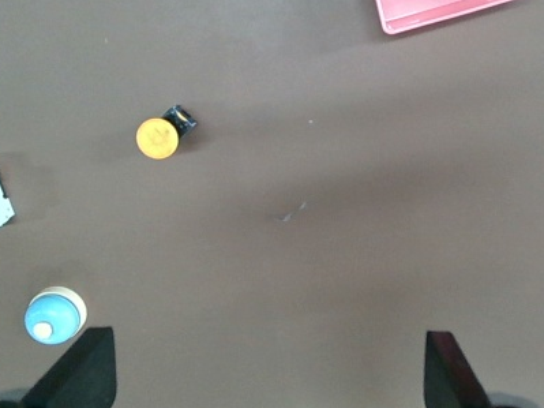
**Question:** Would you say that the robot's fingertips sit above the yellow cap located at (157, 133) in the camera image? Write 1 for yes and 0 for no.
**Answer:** 0

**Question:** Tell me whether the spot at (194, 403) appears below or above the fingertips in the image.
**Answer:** below

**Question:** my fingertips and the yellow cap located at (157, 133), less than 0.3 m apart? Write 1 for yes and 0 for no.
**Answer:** 0

